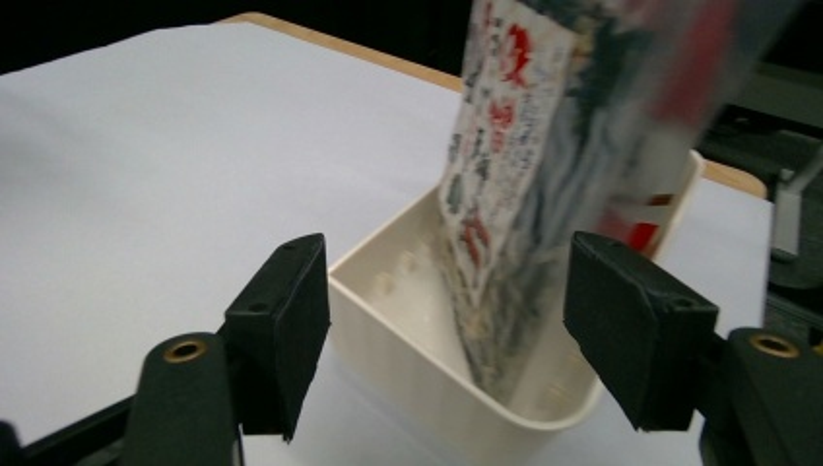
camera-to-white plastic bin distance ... 0.217 m
